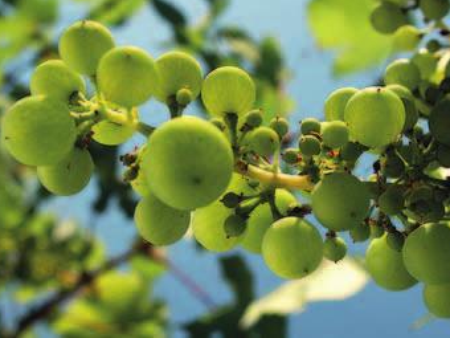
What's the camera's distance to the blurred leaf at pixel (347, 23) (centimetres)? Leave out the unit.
39.5
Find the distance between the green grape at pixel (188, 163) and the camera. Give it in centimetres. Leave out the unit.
16.3
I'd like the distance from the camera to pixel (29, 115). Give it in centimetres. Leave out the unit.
16.8
